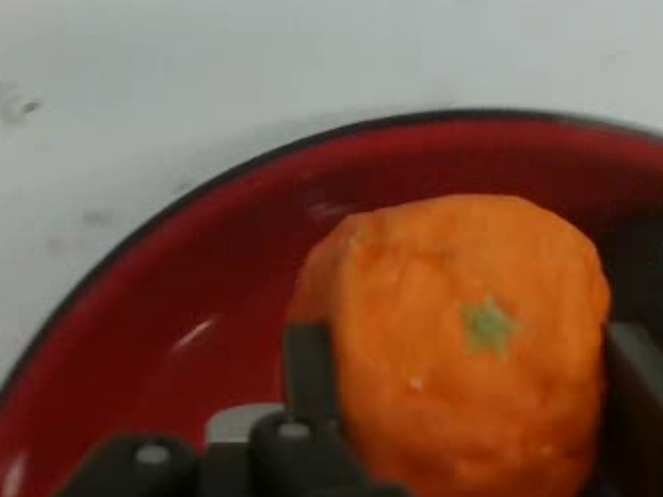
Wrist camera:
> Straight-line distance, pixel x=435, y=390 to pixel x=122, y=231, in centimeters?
Roughly 18.1 centimeters in a straight line.
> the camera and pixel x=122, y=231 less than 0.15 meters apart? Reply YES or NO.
NO.
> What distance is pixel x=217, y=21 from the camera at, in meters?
Depth: 0.347 meters.
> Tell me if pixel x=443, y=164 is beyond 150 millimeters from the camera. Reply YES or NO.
YES.
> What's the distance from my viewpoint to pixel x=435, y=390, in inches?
Estimated at 6.6 inches.
